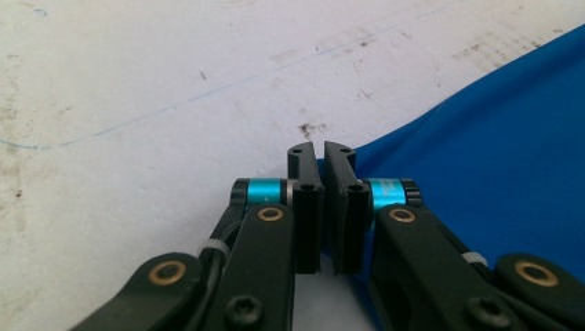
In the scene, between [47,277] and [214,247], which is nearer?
[214,247]

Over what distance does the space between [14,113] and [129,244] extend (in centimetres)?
8.0

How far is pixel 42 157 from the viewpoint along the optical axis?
117 millimetres

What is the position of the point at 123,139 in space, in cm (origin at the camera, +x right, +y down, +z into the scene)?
(-7.1, -1.1, 12.5)

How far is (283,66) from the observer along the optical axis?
0.525 feet

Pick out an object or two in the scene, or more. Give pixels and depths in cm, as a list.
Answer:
- blue cloth (497, 159): 13.5 cm

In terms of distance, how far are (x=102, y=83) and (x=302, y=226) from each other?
0.395 feet

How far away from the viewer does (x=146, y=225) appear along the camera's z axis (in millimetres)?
108

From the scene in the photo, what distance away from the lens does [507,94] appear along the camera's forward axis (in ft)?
0.542

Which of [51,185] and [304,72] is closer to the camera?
[51,185]

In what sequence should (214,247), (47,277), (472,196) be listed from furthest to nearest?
(472,196) > (47,277) > (214,247)

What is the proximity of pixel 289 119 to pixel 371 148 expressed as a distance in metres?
0.041

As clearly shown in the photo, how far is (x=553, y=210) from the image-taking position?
0.393 feet

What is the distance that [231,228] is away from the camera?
0.077 meters

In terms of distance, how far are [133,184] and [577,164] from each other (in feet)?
0.640

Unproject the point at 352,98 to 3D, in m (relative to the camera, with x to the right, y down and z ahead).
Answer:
(0.031, -0.034, 0.154)

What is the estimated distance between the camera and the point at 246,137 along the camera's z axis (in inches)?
5.26

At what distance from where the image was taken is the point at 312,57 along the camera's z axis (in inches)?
6.56
